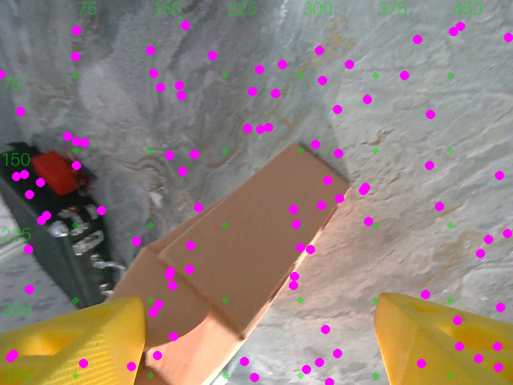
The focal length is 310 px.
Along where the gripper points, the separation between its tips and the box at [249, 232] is 4.0 cm.
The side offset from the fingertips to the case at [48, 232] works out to 28.0 cm left.
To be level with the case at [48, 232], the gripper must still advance 28.5 cm.
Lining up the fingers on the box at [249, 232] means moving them 0.4 cm left and 0.2 cm up.
